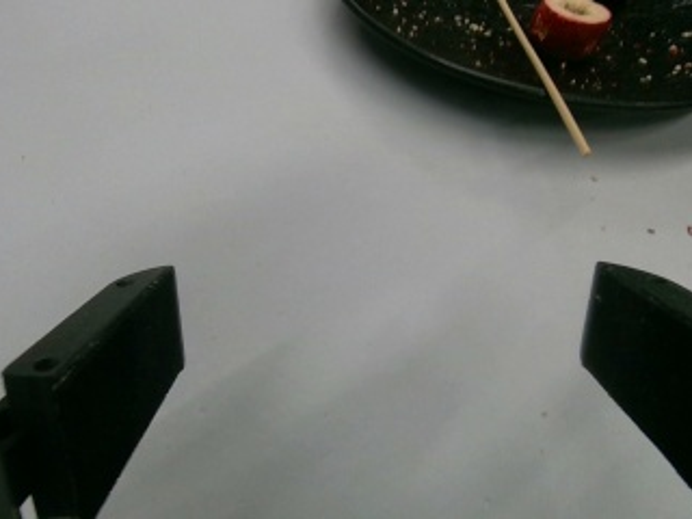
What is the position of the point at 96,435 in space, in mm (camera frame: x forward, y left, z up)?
(65, 35, -25)

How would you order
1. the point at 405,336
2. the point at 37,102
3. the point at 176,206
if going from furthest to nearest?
the point at 37,102 → the point at 176,206 → the point at 405,336

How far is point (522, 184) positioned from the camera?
0.554 ft

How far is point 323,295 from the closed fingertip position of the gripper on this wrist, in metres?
0.029

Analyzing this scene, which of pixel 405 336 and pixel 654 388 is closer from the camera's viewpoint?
pixel 654 388

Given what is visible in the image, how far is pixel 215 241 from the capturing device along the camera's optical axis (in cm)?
14.8

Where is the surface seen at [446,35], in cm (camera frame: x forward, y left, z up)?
(20.0, -4.3, 9.5)

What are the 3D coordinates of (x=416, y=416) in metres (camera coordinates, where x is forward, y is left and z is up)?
(0.122, -0.018, -0.041)

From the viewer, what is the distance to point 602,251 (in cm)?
15.6

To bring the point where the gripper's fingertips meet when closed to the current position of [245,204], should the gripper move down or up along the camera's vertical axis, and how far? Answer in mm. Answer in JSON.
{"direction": "up", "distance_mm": 26}

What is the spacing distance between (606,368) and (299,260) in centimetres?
8.7

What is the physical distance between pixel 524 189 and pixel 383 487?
0.112 m

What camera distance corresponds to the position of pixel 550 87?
164 millimetres

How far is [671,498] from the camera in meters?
0.113

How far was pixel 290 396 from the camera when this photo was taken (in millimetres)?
122

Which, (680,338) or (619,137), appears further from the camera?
(619,137)

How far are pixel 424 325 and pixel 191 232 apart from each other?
0.257 feet

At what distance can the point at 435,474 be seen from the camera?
4.45 inches

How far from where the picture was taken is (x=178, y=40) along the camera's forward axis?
0.210m

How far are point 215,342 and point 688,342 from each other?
10.5 centimetres

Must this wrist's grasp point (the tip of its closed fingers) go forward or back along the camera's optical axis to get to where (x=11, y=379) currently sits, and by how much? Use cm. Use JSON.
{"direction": "back", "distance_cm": 5.7}

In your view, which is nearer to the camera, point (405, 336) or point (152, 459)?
point (152, 459)

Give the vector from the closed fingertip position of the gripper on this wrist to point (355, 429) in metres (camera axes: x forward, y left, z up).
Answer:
(0.006, 0.004, -0.036)

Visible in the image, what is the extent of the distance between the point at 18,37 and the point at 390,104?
0.169m

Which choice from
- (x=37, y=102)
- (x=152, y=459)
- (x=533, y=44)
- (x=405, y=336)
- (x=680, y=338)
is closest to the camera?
(x=680, y=338)

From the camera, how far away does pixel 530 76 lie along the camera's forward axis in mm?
178

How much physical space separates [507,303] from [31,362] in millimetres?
122
